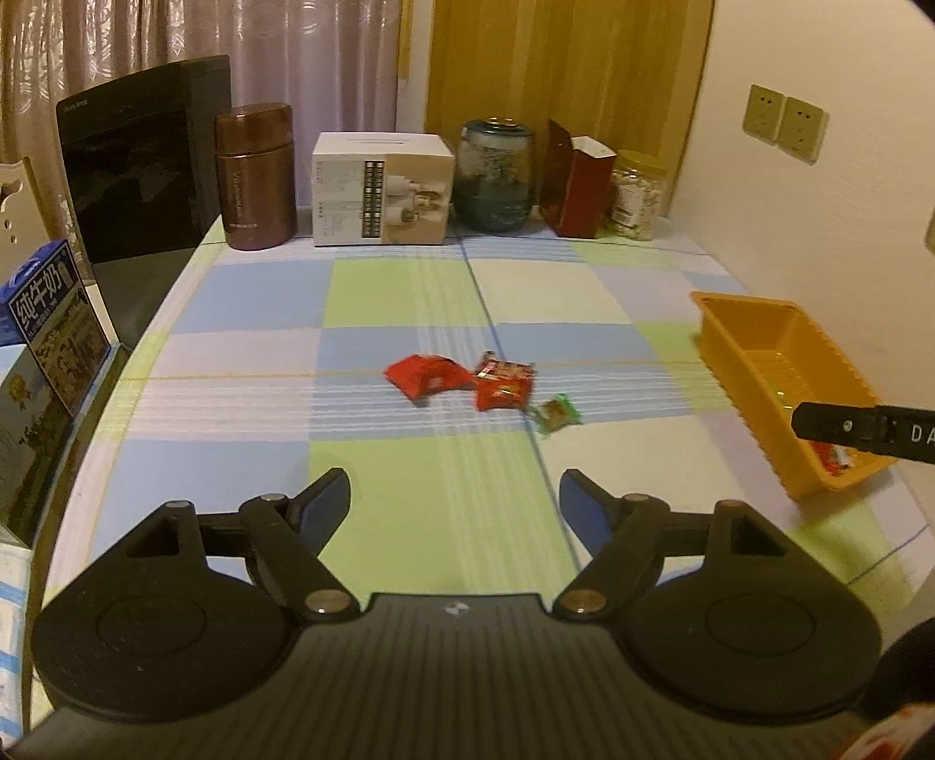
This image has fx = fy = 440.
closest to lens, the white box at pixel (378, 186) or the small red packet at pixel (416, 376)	The small red packet.
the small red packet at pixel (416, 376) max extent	60 millimetres.
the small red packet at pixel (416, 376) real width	33 millimetres.
